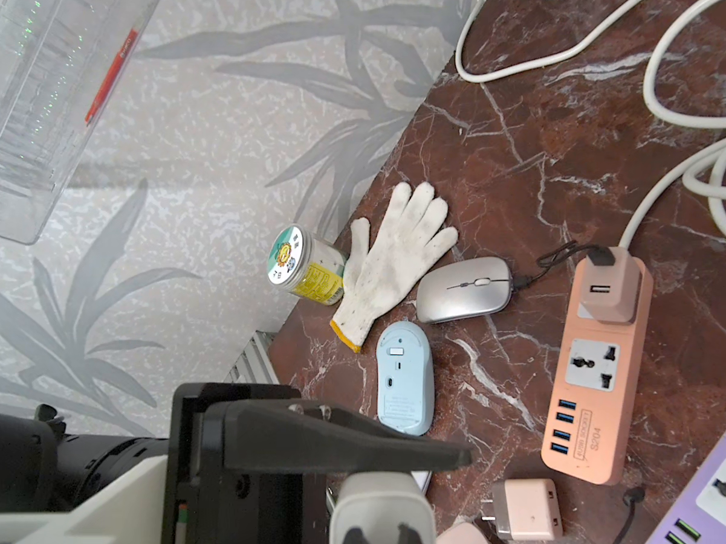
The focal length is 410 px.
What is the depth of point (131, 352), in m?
0.61
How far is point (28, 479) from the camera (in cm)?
15.1
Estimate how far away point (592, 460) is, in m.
0.29
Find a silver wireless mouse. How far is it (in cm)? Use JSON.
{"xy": [466, 288], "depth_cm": 40.8}
